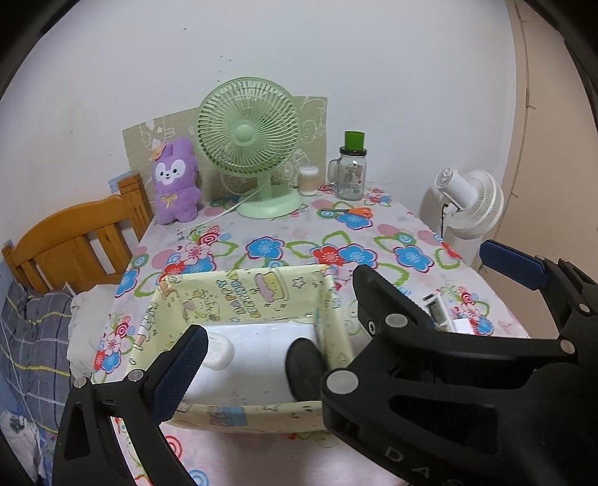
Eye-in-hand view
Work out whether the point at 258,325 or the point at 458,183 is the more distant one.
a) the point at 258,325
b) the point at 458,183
b
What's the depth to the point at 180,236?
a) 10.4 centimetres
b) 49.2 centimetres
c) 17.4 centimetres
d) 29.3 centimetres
b
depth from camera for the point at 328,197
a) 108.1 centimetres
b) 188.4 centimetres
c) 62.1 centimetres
c
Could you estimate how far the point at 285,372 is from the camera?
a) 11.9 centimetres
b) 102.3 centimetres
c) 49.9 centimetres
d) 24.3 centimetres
d
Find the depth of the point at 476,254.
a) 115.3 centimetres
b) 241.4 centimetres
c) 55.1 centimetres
a
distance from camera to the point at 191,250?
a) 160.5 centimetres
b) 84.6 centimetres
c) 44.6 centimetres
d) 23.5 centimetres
c
